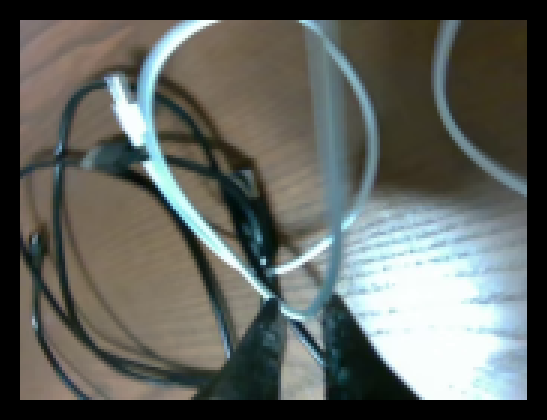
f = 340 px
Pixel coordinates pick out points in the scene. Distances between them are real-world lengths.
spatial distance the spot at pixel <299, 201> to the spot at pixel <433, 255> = 5.6 cm
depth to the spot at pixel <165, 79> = 15.6 cm
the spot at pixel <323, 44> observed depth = 12.1 cm
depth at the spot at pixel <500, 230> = 11.1 cm
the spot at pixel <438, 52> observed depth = 10.5 cm
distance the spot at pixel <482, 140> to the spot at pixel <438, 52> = 3.2 cm
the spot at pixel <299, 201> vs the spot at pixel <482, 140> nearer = The spot at pixel <482, 140>
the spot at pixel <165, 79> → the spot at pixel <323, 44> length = 7.5 cm
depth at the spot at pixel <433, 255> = 12.4 cm
